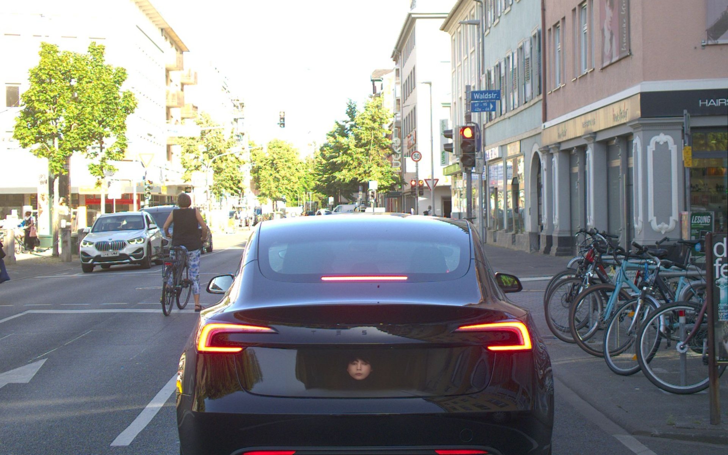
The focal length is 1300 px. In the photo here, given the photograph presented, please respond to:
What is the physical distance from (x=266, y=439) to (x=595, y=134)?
2867cm

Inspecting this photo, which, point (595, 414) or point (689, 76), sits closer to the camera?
point (595, 414)

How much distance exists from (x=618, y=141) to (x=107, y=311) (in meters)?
16.8

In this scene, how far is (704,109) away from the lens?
2682 centimetres

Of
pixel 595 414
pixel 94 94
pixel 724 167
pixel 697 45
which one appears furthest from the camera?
pixel 94 94

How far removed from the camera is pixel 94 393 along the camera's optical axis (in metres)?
10.6

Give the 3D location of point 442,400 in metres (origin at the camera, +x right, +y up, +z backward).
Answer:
(0.37, -0.80, -5.86)

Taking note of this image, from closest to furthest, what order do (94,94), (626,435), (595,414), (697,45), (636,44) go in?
1. (626,435)
2. (595,414)
3. (697,45)
4. (636,44)
5. (94,94)

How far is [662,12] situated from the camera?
89.2 ft

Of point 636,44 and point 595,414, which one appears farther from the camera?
point 636,44

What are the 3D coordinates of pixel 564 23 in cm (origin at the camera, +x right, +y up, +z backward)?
(596, 583, -3822)

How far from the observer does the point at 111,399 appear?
10.4 meters

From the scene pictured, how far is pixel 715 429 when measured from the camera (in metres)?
8.60

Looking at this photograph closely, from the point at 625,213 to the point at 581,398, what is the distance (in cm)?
2255

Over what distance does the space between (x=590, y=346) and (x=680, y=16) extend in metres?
16.3

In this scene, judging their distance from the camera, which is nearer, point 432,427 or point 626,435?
point 432,427

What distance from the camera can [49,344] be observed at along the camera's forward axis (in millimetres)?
14833

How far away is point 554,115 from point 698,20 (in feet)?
42.1

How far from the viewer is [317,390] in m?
5.70

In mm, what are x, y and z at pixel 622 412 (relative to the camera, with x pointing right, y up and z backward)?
(1909, -1383, -9524)

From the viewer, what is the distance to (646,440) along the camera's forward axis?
27.7 ft

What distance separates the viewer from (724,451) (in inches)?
320

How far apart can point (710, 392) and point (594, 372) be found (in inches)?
70.2
